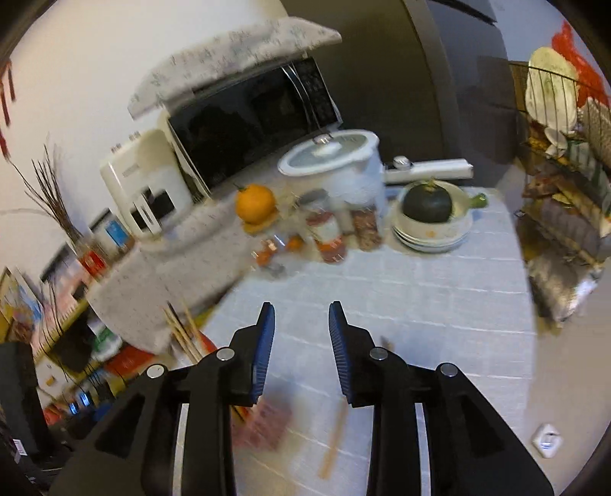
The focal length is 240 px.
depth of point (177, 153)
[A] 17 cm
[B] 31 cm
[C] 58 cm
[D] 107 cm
[C]
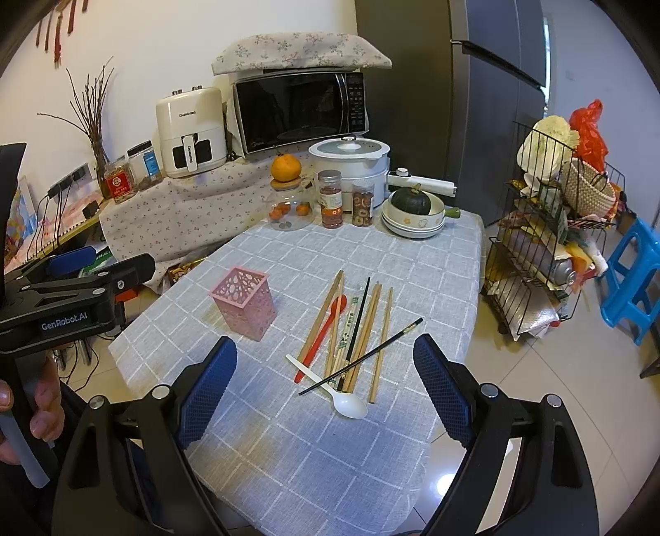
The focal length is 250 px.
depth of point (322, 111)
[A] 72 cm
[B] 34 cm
[A]
